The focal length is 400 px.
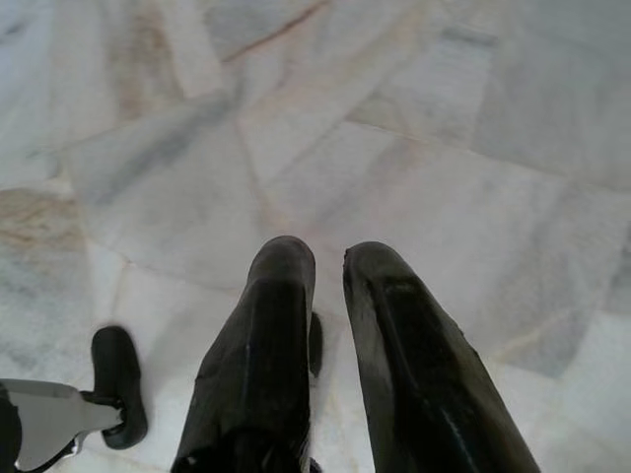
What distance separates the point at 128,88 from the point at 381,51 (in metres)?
0.457

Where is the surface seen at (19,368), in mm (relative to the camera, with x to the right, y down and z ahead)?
(-513, 237, 696)

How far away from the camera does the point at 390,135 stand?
690mm

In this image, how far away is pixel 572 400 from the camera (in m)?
0.648

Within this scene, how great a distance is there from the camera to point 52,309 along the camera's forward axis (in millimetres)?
698

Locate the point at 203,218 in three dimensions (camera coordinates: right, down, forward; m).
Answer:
(-0.192, -0.024, 0.697)

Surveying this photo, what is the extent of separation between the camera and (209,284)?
0.688 meters

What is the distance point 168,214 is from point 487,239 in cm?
55.0

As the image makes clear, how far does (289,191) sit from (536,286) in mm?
445

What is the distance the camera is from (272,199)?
0.694m

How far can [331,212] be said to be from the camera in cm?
68.8

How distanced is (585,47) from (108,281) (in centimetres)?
98.1

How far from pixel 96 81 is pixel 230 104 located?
10.04 inches

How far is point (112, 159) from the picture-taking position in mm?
712

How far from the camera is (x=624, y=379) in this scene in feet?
2.117

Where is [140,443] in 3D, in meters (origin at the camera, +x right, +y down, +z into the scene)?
(-0.295, 0.360, 0.677)

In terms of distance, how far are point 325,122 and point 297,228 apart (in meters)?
0.191

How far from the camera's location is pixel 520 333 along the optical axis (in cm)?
65.9
